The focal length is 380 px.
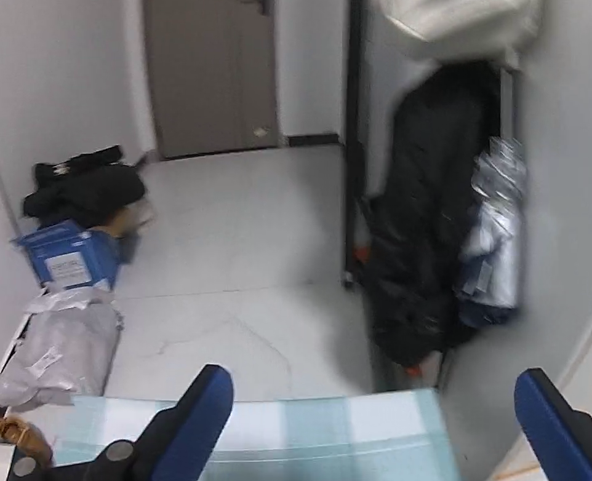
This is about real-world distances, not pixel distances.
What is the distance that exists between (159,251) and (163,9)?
158.6 cm

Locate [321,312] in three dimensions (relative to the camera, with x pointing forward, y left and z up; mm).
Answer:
(1123, -74, -214)

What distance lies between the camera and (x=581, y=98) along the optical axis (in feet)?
0.898

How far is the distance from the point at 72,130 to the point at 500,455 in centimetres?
192.2

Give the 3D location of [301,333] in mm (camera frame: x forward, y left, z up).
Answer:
(1061, -11, -262)

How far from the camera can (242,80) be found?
2.255m

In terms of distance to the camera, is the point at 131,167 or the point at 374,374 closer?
the point at 374,374

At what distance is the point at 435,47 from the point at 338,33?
206.1cm

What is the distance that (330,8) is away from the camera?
6.584ft

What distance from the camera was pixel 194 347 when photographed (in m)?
1.043

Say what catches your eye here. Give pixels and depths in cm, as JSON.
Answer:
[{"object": "pale blue checked cloth", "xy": [348, 468], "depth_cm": 31.5}, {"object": "grey door", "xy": [212, 7], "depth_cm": 198.9}, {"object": "blue box", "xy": [68, 256], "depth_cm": 116.1}]

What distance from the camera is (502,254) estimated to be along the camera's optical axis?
38.9 cm

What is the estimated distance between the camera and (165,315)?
3.827 feet

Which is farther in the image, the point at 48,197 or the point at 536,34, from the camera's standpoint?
the point at 48,197

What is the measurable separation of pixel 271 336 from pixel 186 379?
27.5 centimetres

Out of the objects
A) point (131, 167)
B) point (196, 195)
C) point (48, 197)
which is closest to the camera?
point (48, 197)

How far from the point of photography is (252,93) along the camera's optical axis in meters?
2.304

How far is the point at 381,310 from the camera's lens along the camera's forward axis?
1.811 ft
